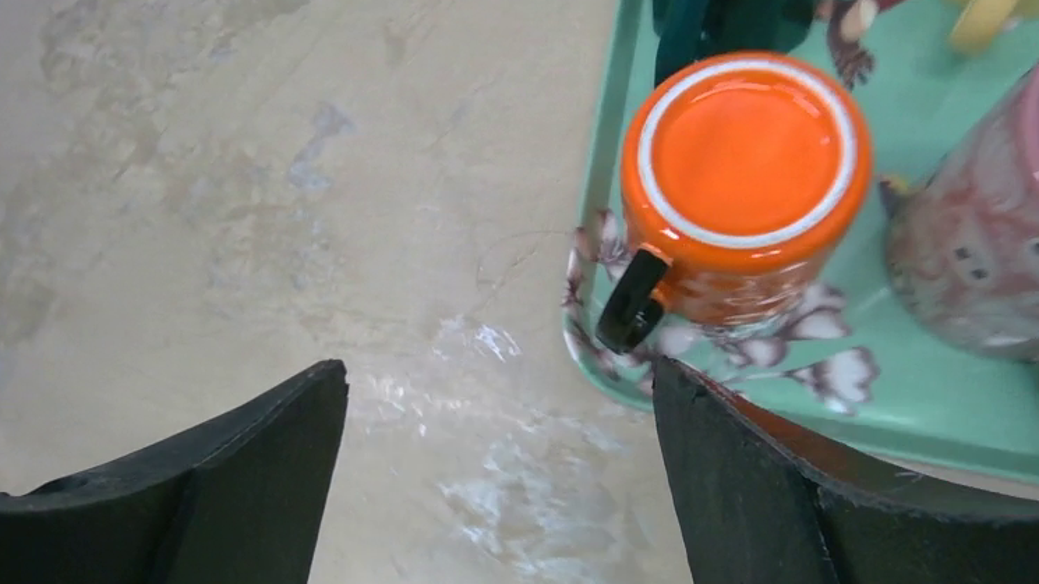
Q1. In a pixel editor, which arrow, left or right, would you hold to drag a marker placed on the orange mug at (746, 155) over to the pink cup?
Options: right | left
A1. right

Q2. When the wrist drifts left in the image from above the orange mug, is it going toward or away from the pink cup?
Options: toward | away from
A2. away from

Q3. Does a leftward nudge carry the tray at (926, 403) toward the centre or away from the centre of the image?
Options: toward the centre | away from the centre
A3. toward the centre

